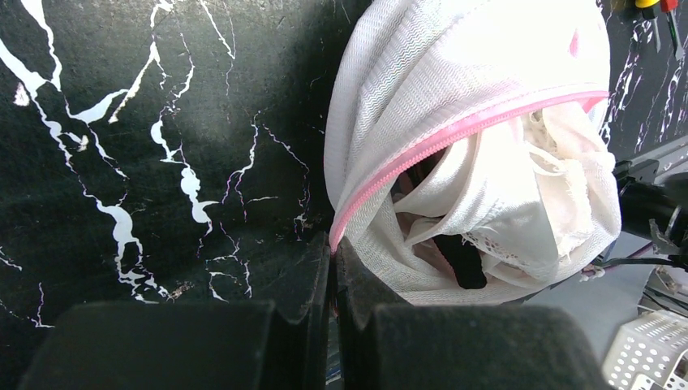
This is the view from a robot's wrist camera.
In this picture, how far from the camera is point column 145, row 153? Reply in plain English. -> Seen from the camera, point column 145, row 153 lies at a depth of 15.1 cm.
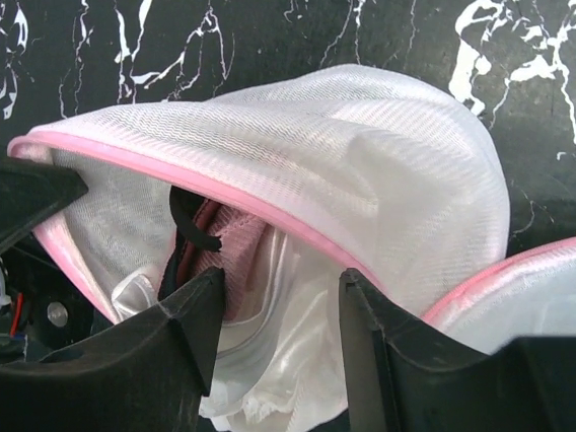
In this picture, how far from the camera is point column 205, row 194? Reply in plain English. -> Seen from the camera, point column 205, row 194 lies at a depth of 14.0 cm.
